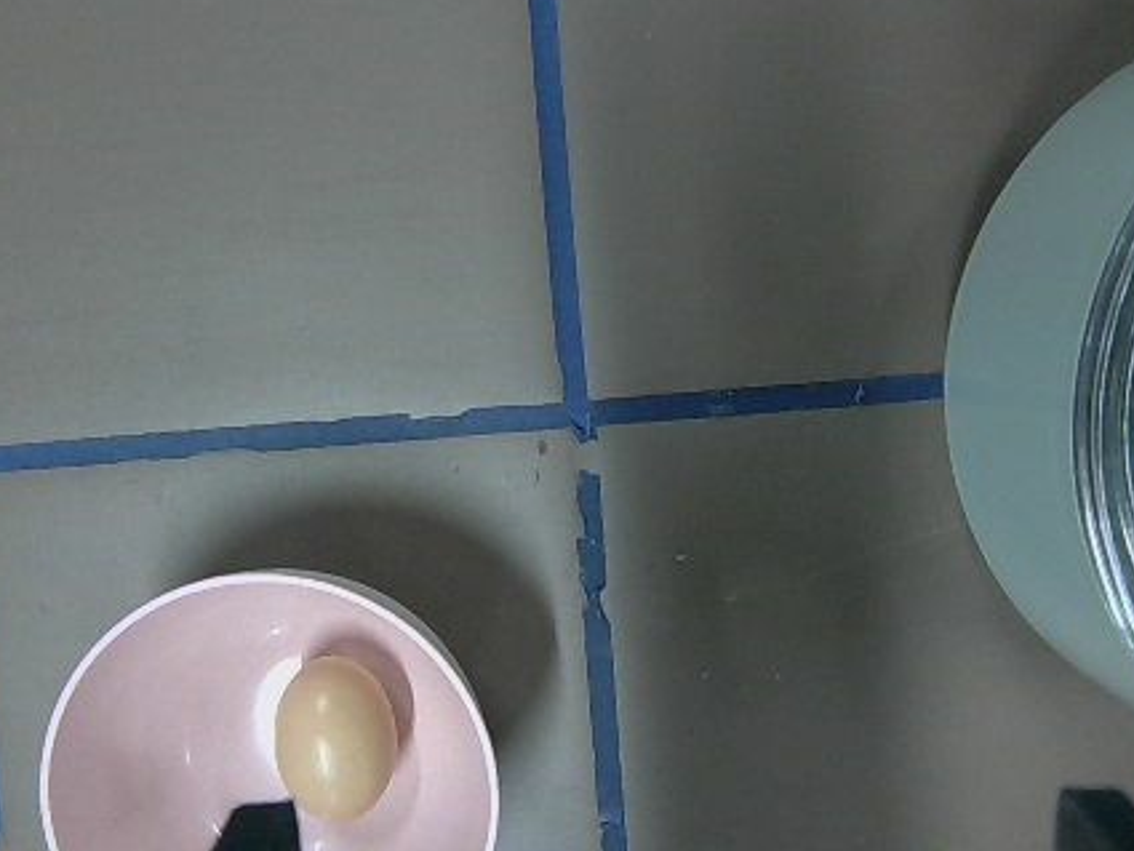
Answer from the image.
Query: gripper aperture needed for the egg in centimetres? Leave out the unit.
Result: 4.2
